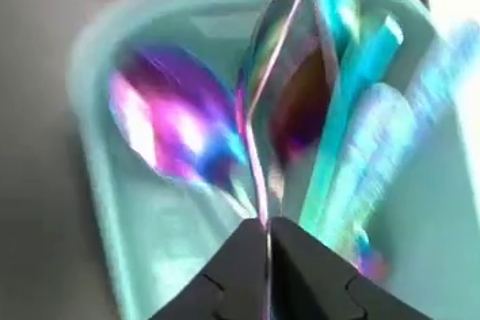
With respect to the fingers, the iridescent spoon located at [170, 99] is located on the left.
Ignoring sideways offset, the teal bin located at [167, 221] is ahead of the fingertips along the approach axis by 98 mm.
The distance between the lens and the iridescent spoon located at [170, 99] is 176 mm.
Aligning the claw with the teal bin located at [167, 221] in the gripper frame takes 37 mm left and 48 mm down.
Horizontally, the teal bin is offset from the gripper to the left.
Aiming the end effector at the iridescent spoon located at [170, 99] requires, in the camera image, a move up.
